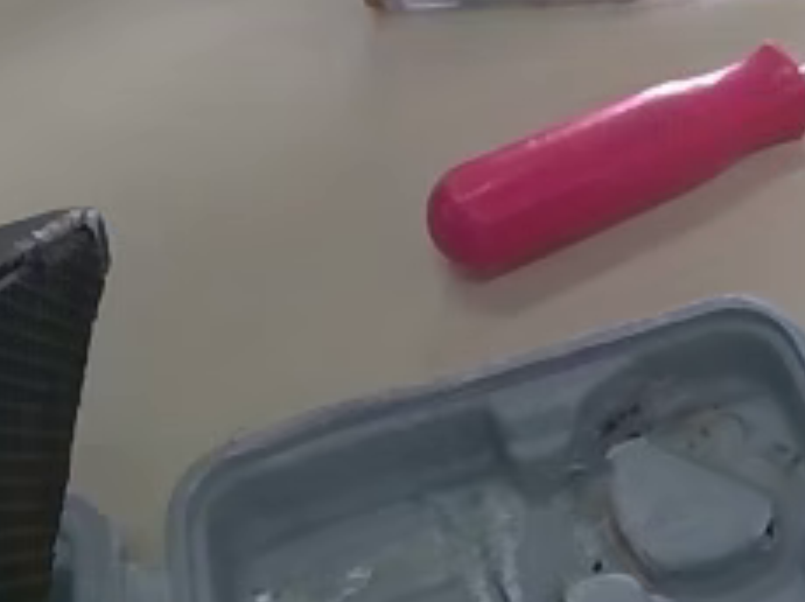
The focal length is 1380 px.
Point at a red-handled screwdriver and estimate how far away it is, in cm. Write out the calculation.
Location: (593, 173)
Endpoints: (759, 47), (797, 137)
Apparent size = sqrt((797 - 759)^2 + (137 - 47)^2) = 98 px
Actual size ≈ 2.3 cm
Depth = focal length * actual size / apparent size = 1380 * 2.3 / 98 = 32.4 cm
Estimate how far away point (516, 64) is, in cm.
36.4
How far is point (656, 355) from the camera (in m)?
0.269
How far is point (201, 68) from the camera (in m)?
0.379
